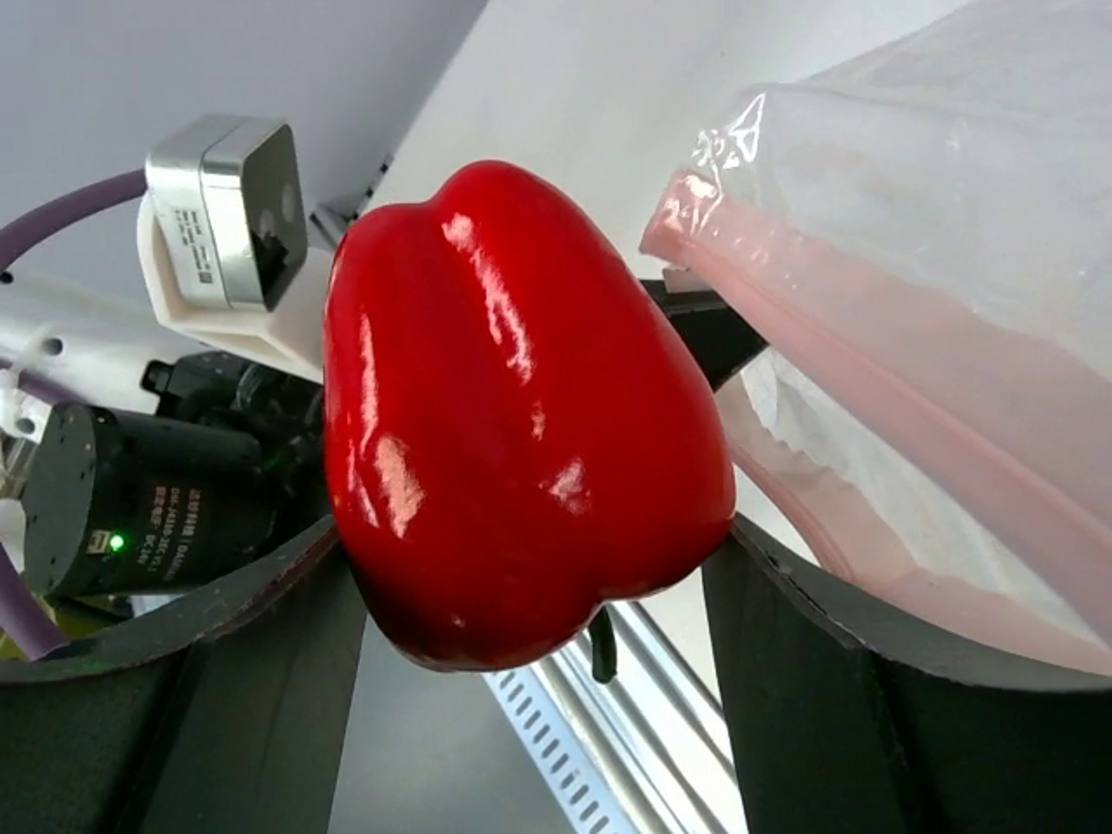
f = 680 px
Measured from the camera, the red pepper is 10.8 cm away.
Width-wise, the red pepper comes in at 6.5 cm.
